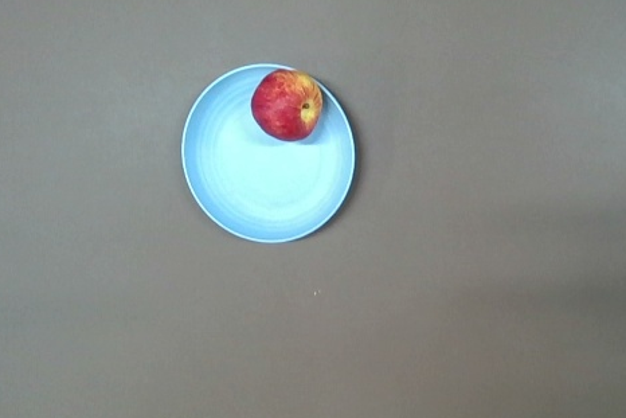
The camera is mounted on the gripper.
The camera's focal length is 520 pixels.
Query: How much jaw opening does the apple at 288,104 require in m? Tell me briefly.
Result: It measures about 0.069 meters.
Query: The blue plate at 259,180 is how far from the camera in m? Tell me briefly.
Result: Approximately 0.613 meters.
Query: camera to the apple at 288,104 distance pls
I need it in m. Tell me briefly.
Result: I'd estimate 0.534 meters.
